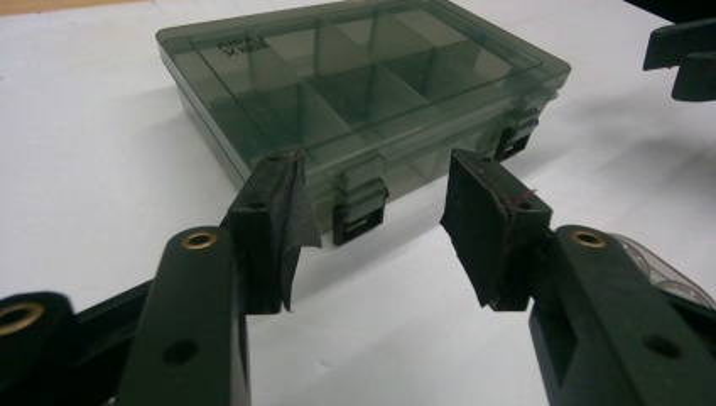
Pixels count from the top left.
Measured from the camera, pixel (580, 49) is 366 mm away.
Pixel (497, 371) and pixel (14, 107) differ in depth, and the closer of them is pixel (497, 371).
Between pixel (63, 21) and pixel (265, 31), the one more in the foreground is pixel (265, 31).
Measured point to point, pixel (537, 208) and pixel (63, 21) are 353 mm apart.
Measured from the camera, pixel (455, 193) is 103 mm away.
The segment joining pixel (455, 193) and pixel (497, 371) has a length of 87 mm.
